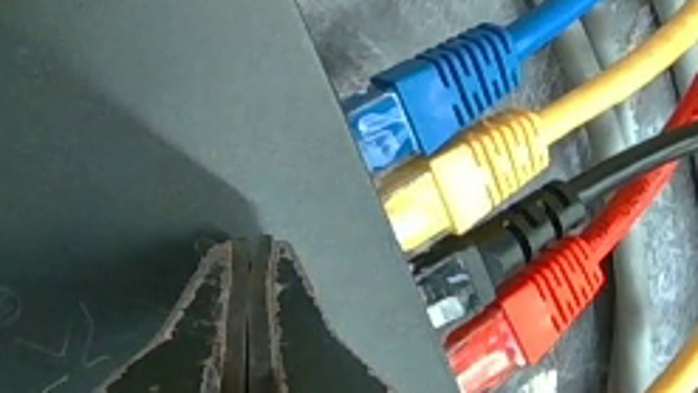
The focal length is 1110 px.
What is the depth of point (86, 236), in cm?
14.4
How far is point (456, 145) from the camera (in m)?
0.176
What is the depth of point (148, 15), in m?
0.145
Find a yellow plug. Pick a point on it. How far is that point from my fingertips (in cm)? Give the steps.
Where the fingertips would meet: pixel (249, 270), depth: about 14.9 cm
Yellow plug: pixel (445, 196), depth: about 17.3 cm
Ahead = object depth - fingertip depth = 17.3 - 14.9 = 2.4 cm
Right of the fingertips: about 3.0 cm
Down from the fingertips: about -0.8 cm
Distance = sqrt(ahead^2 + right^2 + down^2) = sqrt(2.4^2 + 3.0^2 + (-0.8)^2) = 3.9 cm
